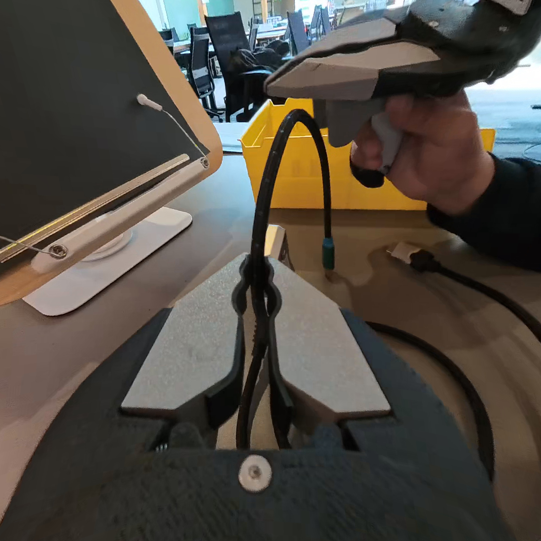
Tell me how far into the scene pixel column 91, row 37 sits, measured from the camera.
A: 28 cm
B: 16 cm
=> A
What's the z-distance of pixel column 157, row 353 from the camera?
A: 32 cm
B: 16 cm
C: 65 cm
D: 8 cm
=> D
Determine whether pixel column 519, row 141 is located at a distance greater than 400 cm from the camera.
A: No
B: Yes
=> A
how far between pixel column 519, row 141 and pixel column 342, row 278
A: 668 cm
B: 321 cm
C: 155 cm
=> B
Distance from camera to pixel column 394, row 225: does it exceed 22 cm?
A: No
B: Yes
=> B
What's the distance to pixel column 346, row 248 from the camera position?
A: 69 cm
B: 23 cm
C: 48 cm
D: 34 cm
=> D
What is the depth value of pixel column 62, row 356?
A: 24 cm
B: 45 cm
=> A
